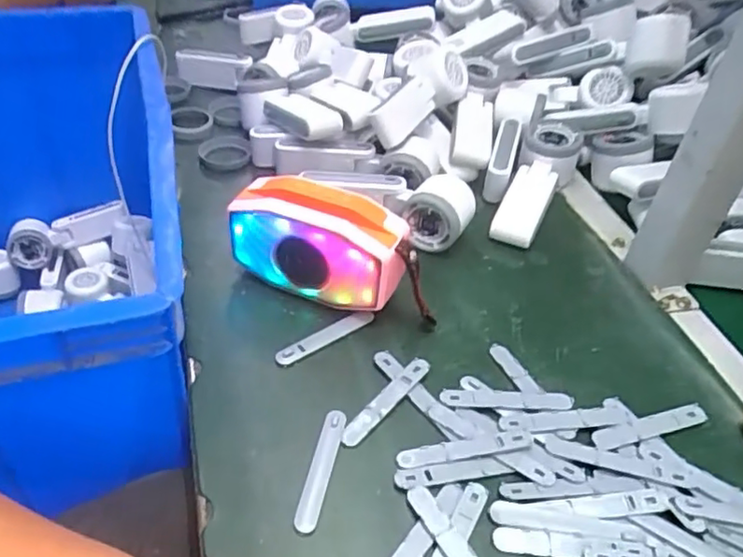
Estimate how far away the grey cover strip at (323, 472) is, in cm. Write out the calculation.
Endpoints: (337, 410), (301, 534)
Physical span ≈ 8.7 cm
Span in pixels = √((337 - 301)² + (534 - 410)²) = 129 px
Focal length ≈ 630 px
Distance from the camera = focal length × physical span / span in pixels = 630 × 8.7 / 129 = 42.5 cm
